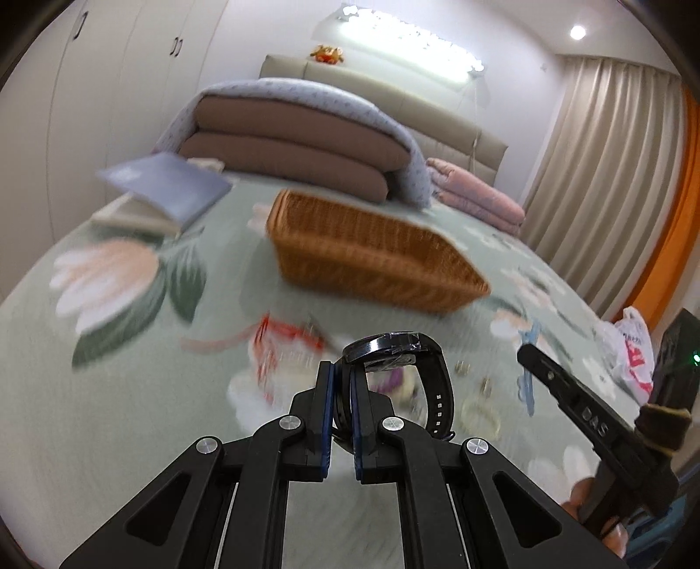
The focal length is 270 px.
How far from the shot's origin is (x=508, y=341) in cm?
35.4

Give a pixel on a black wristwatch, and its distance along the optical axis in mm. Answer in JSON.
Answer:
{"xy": [396, 350], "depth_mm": 115}

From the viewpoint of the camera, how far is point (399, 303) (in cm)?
32.6

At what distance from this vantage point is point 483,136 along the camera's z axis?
1567 mm

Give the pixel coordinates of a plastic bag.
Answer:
(630, 355)

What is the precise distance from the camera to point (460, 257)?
0.39m

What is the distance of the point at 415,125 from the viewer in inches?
59.72

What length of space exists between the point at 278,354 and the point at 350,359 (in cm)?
11.9

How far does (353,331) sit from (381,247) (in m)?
0.21

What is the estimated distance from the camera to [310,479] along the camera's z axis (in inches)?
2.60

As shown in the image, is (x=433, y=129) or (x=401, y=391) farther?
(x=433, y=129)

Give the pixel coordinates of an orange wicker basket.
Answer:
(372, 254)

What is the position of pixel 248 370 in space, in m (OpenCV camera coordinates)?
(-0.074, 0.055, 0.194)

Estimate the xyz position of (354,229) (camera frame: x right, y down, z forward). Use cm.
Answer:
(1.6, -11.0, 41.4)

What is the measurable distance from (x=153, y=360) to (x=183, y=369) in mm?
27

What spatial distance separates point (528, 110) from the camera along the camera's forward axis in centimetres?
148.7

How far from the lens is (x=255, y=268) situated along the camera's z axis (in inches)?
11.98

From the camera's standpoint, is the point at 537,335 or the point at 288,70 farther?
the point at 288,70

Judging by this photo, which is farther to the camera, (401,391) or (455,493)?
(401,391)

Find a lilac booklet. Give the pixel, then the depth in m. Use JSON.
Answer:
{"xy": [168, 184], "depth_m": 0.336}

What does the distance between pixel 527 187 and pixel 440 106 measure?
3.783 ft
